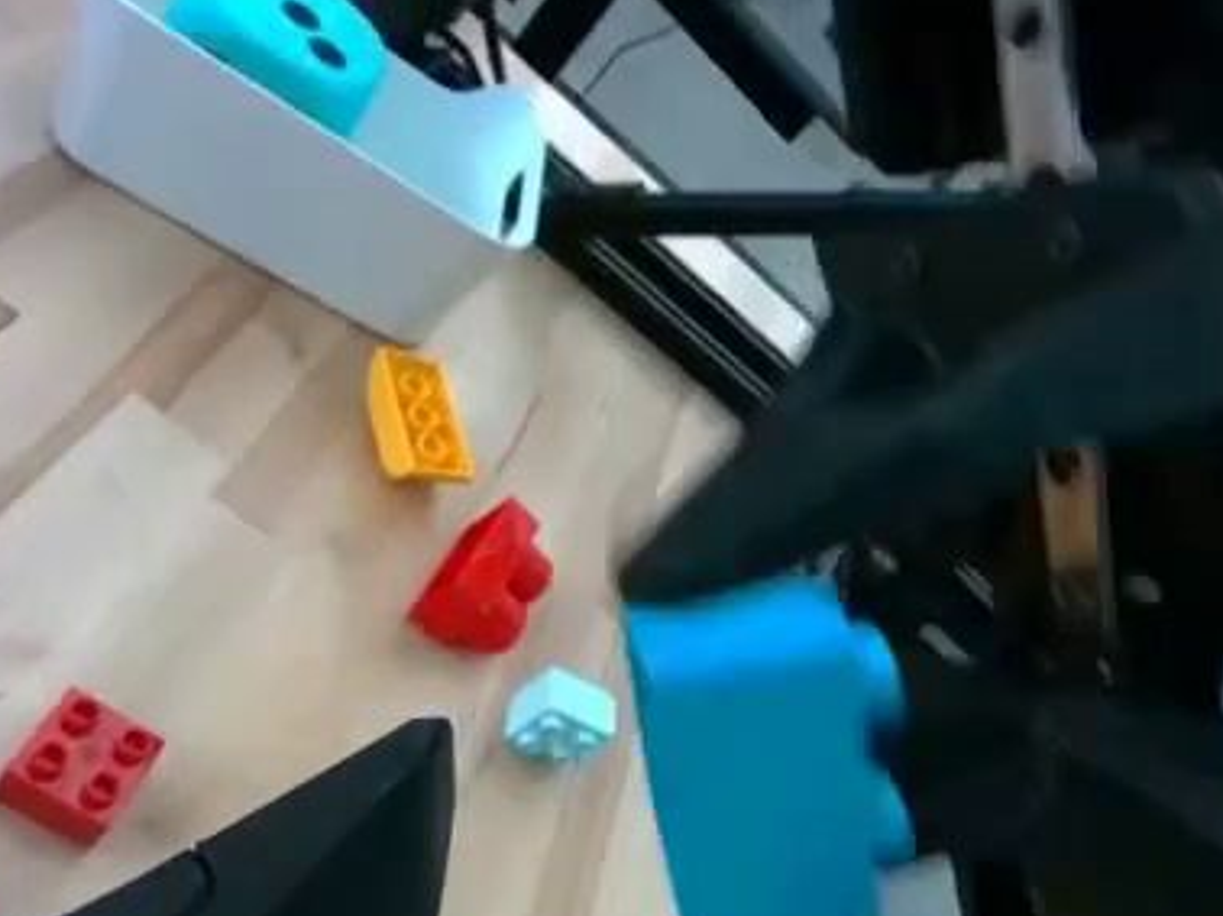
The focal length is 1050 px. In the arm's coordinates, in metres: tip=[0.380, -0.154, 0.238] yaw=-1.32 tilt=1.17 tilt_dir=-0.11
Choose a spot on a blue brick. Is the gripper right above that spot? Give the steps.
Blue brick: at (768, 759)
Going straight down, the gripper lands at: (736, 756)
Gap right in the picture ≈ -0.005 m, ignoring height (the point only appears right of the landing spot because of the viewpoint)
Gap up in the picture ≈ -0.006 m
Picture right, in the arm's axes = (cos(yaw), sin(yaw)) = (cos(-1.32), sin(-1.32)) = (0.248, -0.969)
Picture up, in the arm's axes = (-sin(yaw), cos(yaw)) = (0.969, 0.248)
Move = gap right × picture right + gap up × picture up = -0.005 × (0.248, -0.969) + (-0.006) × (0.969, 0.248) = (-0.007, 0.003) m
Goal = tip + move = (0.380, -0.154) + (-0.007, 0.003) = (0.373, -0.151) m
Length of the move = √((-0.007)² + 0.003²) = 0.008 m
Lined up (within 0.02 m)? 0.008 < 0.02, so yes
